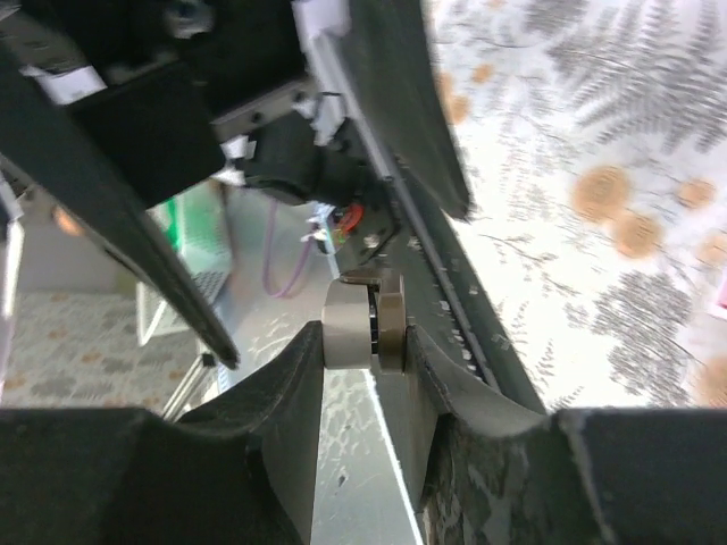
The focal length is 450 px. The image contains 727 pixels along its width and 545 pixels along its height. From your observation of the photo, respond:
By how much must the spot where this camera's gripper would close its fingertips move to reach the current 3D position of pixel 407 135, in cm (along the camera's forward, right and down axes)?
(1.4, 1.5, -7.1)

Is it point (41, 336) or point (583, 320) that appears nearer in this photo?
point (583, 320)

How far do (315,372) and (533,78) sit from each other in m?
0.361

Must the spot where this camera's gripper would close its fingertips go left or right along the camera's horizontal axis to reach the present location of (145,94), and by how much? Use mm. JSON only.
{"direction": "left", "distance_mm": 70}

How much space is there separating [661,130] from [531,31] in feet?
0.509

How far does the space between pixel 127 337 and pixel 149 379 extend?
0.251m

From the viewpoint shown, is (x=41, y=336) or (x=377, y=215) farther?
(x=41, y=336)

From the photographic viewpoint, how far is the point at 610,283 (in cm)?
29.6

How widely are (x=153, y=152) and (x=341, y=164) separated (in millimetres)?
349

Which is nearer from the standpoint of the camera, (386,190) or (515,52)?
(515,52)

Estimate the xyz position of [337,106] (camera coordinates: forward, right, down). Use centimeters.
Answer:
(58.4, -3.9, -22.6)

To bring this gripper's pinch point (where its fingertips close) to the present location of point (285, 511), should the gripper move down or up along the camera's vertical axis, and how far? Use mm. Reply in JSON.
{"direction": "down", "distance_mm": 18}

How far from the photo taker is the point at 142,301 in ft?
2.963

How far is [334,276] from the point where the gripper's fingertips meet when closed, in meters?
0.399

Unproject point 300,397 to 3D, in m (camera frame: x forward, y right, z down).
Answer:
(0.084, -0.013, 0.023)

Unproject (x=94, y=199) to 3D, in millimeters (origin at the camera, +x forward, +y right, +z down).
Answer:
(117, -73, -21)

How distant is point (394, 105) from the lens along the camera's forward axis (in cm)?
16.0

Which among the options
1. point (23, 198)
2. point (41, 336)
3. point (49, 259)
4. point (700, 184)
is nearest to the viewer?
point (700, 184)

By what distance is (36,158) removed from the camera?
11.0cm

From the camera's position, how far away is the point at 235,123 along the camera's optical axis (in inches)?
6.99

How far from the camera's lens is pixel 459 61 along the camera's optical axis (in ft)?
1.436

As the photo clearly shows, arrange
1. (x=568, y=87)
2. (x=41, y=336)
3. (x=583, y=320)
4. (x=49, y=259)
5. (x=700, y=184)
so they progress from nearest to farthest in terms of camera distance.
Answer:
(x=700, y=184) < (x=583, y=320) < (x=568, y=87) < (x=41, y=336) < (x=49, y=259)

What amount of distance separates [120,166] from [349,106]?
0.472 metres

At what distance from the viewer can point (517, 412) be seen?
0.074 meters

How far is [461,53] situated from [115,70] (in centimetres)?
37.6

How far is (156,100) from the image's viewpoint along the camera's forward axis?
0.472 feet

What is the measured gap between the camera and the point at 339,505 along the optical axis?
475 mm
